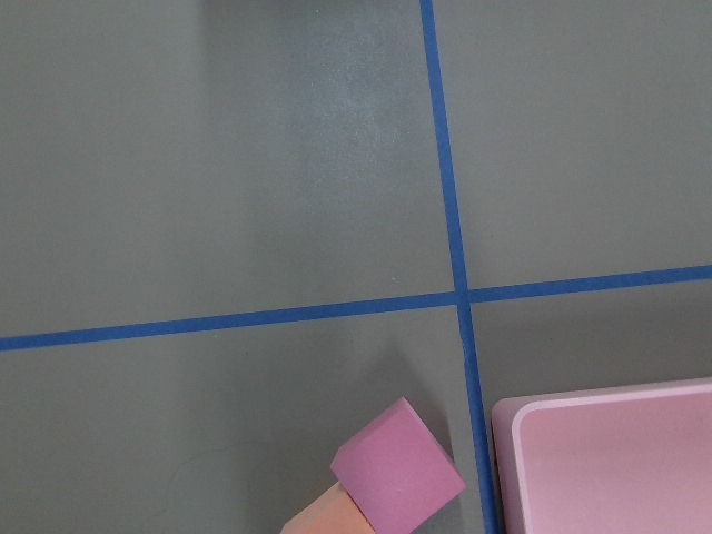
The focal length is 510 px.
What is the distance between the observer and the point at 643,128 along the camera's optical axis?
39.8cm

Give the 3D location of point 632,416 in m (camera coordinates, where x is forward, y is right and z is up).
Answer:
(0.367, 0.198, -0.108)

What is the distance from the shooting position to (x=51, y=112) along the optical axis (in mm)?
423

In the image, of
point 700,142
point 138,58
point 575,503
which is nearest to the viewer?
point 575,503

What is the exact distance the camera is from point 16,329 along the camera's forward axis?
0.398 m

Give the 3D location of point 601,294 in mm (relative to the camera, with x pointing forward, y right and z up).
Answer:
(381, 182, -22)

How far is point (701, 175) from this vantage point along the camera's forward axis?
0.390 meters

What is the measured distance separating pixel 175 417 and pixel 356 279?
0.170 metres

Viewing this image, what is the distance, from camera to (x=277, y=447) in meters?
0.376

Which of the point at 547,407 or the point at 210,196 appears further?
the point at 210,196

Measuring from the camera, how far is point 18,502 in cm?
38.0

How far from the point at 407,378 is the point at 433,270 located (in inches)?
3.26

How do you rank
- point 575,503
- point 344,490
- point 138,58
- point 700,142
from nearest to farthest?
point 344,490 → point 575,503 → point 700,142 → point 138,58

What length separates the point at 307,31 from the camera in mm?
421

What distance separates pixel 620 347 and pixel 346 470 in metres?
0.221

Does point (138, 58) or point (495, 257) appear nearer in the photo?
point (495, 257)

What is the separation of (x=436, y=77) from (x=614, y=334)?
0.785ft

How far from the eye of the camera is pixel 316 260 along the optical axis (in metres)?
0.394

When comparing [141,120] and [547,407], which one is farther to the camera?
[141,120]

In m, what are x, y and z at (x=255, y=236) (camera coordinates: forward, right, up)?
(0.399, -0.078, 0.022)

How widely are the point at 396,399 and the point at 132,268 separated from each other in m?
0.227

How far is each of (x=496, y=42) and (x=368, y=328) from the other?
0.251 meters

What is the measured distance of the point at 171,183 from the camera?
16.10 inches
